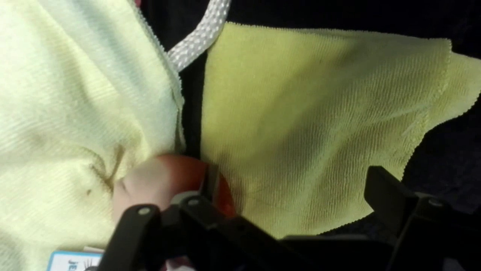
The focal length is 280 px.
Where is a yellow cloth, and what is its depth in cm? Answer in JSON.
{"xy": [328, 99], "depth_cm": 18.8}
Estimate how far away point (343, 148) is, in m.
0.19
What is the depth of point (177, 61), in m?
0.17
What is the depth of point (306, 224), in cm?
21.2
